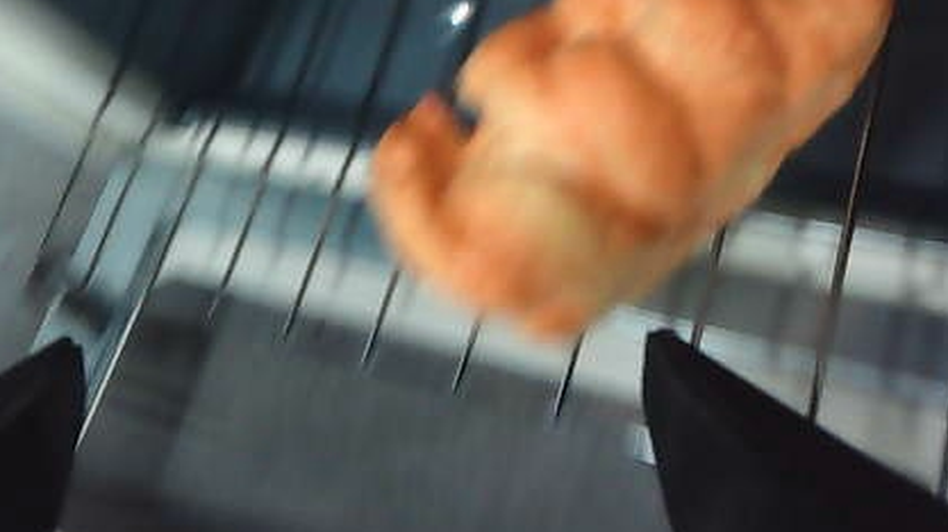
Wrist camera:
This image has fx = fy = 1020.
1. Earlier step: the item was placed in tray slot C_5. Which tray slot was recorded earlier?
The recorded tray slot was C_5.
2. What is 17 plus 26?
It's 43.
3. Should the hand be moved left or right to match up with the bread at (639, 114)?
right
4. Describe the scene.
A golden-brown, lumpy item that looks like bread or pastry sits over a rack of thin metal wires. Two dark gripper fingers reach in from the lower edge of the view. The background is blurry, with dark, grey and pale areas.
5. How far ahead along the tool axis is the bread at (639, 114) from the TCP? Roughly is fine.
6 cm along the approach axis.
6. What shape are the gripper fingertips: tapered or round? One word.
Tapered
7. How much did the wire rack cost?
The photo can't show what the rack cost.
